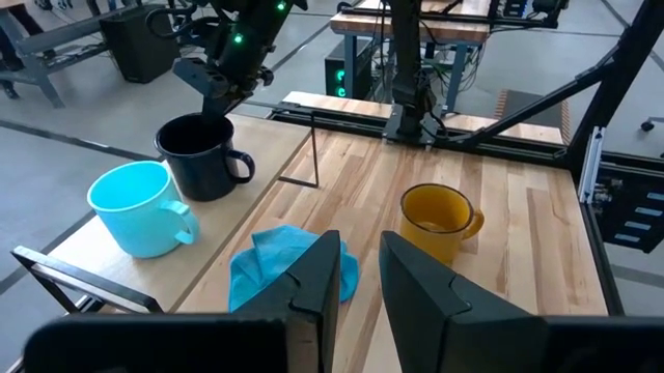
**Which is closer to the end-of-arm tool, the black mug at [194, 143] or the small teal mug at [150, 222]?**
small teal mug

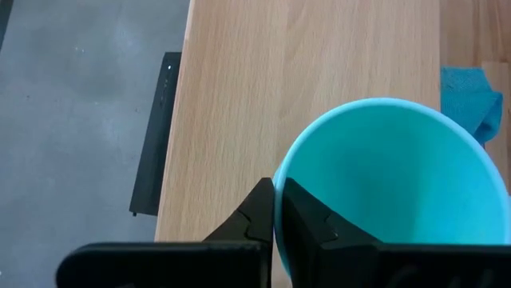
**Which is closer to the end-of-arm tool, the blue-teal cloth at [471, 102] or the small teal mug at [384, 158]?**
small teal mug

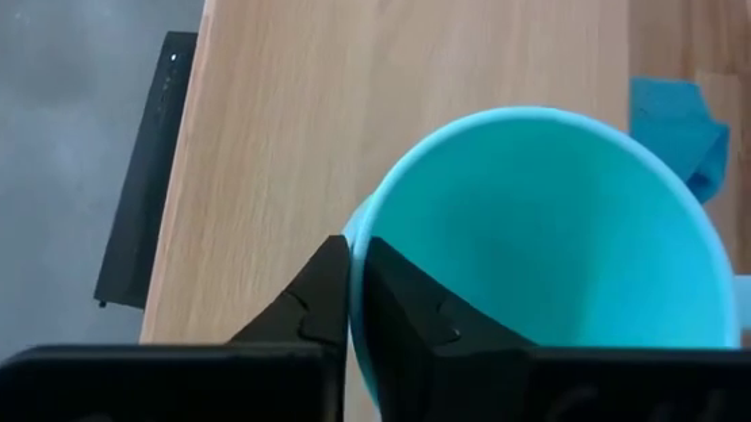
**Which is closer to the end-of-arm tool, the small teal mug at [529, 204] or the blue-teal cloth at [674, 126]?**
small teal mug

